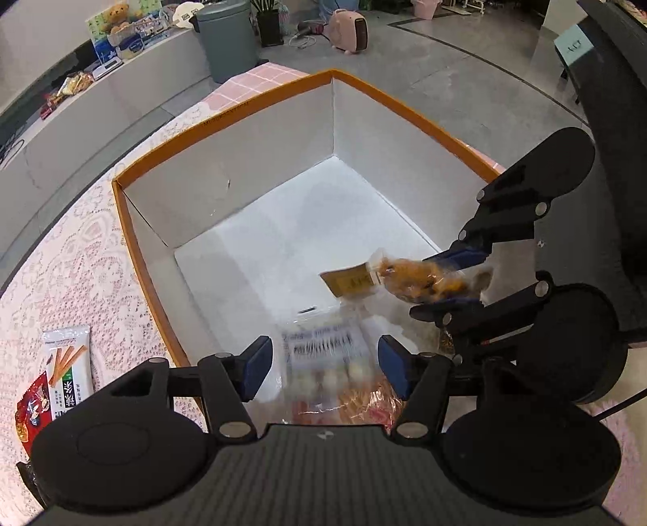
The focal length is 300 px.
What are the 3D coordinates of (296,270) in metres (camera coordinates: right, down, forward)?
(-0.023, 0.000, 0.240)

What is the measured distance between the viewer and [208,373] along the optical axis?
0.276 ft

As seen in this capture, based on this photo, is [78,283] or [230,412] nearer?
[230,412]

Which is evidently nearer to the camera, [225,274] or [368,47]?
[225,274]

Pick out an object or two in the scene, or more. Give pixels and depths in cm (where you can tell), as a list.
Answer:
- stick-snack packet (66, 363)
- hawthorn bag (326, 356)
- pink lace cloth (72, 263)
- red packet (32, 408)
- box (227, 121): 20.4 cm

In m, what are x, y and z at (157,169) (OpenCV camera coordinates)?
(-0.126, -0.076, 0.192)

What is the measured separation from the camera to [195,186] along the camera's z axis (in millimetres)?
230

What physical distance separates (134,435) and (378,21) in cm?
229.9

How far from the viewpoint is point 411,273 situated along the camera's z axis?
0.174 meters

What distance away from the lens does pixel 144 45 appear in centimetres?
86.1

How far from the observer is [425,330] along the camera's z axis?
0.679 ft

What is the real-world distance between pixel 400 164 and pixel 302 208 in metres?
0.096

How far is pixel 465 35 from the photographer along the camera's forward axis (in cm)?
147.5

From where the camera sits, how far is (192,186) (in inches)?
8.98

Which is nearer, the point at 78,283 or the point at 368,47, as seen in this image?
the point at 78,283

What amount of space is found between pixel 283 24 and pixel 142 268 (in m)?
1.791

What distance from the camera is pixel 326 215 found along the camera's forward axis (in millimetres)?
263

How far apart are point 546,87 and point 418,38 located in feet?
2.832
